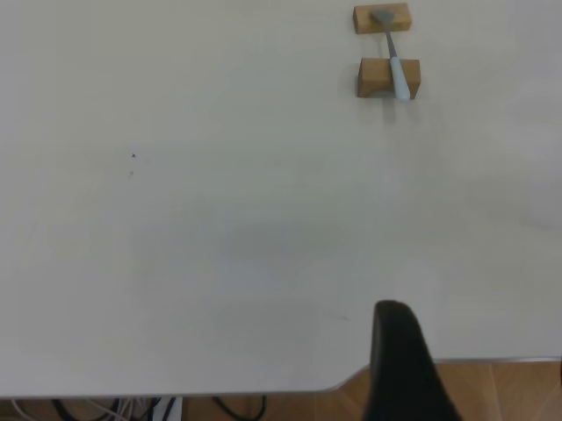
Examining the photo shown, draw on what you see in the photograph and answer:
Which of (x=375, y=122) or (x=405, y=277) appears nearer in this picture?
(x=405, y=277)

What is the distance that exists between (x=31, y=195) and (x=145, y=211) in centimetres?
11.3

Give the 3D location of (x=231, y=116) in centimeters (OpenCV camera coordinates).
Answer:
(-5.8, -10.6, 56.7)

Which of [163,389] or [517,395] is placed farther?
[517,395]

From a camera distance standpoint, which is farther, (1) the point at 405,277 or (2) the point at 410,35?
(2) the point at 410,35

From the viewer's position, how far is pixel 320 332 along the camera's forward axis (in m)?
0.466

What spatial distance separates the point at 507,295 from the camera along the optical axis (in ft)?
1.579

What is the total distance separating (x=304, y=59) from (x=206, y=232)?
0.234 metres

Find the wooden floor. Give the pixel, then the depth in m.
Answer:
(509, 389), 1.367 m

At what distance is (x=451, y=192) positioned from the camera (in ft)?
1.729

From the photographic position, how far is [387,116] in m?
0.568

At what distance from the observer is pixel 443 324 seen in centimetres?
47.0

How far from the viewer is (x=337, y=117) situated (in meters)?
0.567

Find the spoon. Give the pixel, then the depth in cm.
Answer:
(395,66), 54.9 cm

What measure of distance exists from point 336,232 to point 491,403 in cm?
106.3

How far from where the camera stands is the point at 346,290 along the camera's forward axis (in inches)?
18.99

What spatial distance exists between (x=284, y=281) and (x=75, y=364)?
0.618 feet

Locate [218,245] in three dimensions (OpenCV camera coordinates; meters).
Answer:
(-0.064, 0.027, 0.501)

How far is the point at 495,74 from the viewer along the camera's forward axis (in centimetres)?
59.2
